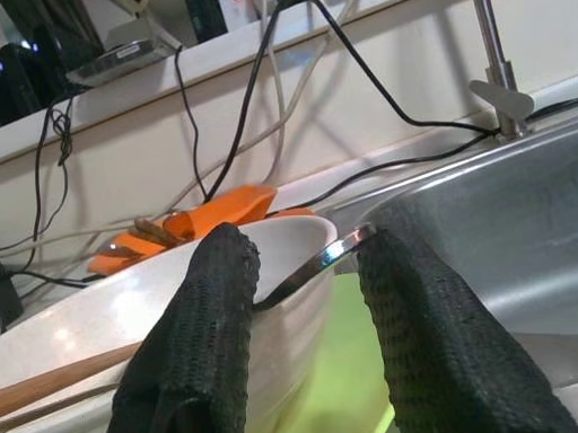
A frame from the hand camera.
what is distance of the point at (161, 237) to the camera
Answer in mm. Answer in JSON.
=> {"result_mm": 338}
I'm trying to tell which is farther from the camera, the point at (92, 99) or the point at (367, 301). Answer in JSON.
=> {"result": "point at (92, 99)"}
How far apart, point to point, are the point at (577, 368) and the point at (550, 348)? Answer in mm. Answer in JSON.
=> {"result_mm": 16}
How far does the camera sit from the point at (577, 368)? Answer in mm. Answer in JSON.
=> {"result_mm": 161}
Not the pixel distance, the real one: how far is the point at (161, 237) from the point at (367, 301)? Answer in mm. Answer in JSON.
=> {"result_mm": 264}
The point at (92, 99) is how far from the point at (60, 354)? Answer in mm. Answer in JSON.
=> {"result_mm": 435}
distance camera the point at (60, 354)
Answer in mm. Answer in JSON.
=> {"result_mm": 219}
